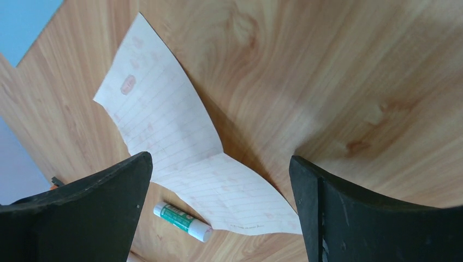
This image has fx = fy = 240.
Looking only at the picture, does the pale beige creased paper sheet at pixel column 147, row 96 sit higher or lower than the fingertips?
higher

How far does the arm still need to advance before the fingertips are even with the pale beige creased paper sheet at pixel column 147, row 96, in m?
0.061 meters

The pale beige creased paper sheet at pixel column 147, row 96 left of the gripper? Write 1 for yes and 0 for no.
1

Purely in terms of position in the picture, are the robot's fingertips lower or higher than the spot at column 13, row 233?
higher

